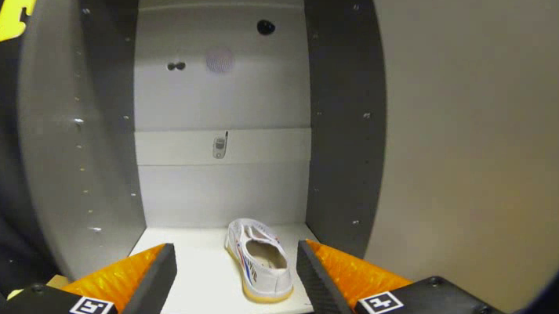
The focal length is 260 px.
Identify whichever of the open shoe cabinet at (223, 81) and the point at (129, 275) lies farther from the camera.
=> The open shoe cabinet at (223, 81)
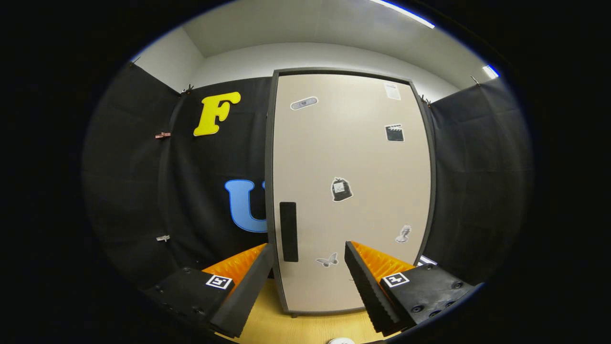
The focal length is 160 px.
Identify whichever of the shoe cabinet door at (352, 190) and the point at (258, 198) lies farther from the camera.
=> The point at (258, 198)
